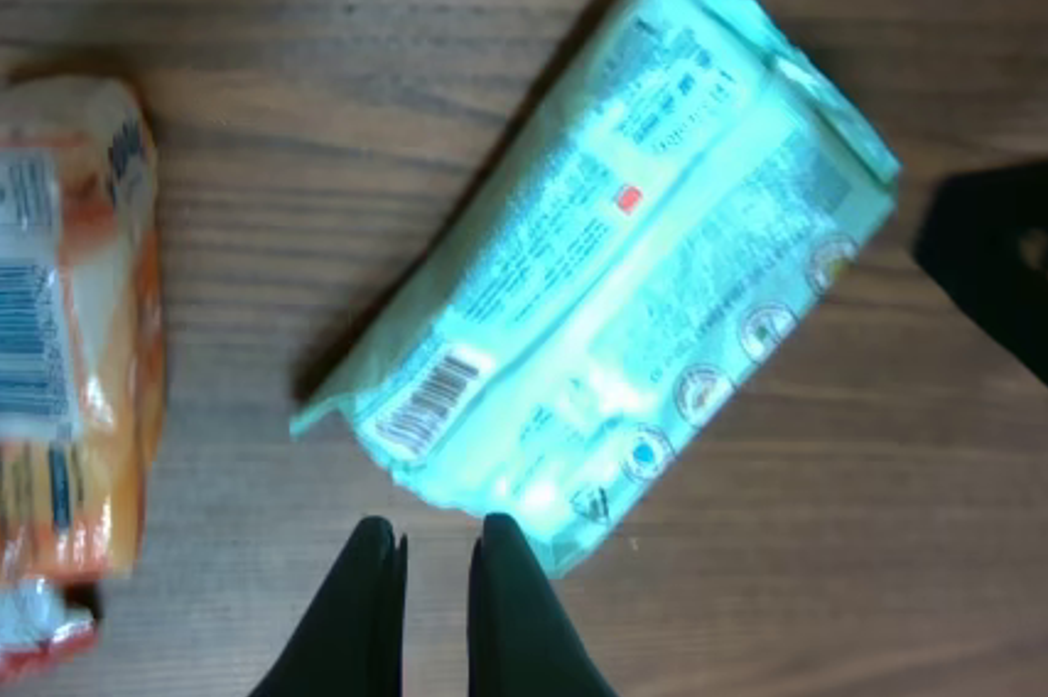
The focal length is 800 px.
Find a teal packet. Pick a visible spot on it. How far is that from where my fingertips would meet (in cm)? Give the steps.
Where the fingertips would meet: at (420, 558), depth ≈ 9.5 cm
Teal packet: at (685, 197), depth ≈ 15.9 cm
Ahead = object depth - fingertip depth = 15.9 - 9.5 = 6.4 cm
Right of the fingertips ≈ 5.2 cm
Down from the fingertips ≈ -4.9 cm
Straight-line distance = √(ahead² + right² + down²) = √(6.4² + 5.2² + (-4.9)²) = 9.6 cm
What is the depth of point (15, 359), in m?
0.115
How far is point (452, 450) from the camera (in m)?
0.173
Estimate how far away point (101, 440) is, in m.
0.121
